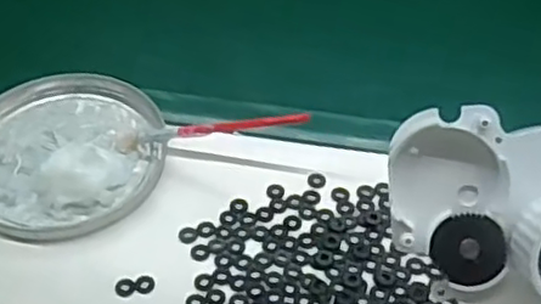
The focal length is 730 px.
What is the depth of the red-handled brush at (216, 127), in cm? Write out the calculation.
Opposite edges: (116, 142), (309, 115)
Real size across the view ≈ 11.9 cm
Apparent size = √((309 - 116)² + (142 - 115)²) = 195 px
Depth = focal length · real size / apparent size = 730 · 11.9 / 195 = 44.5 cm
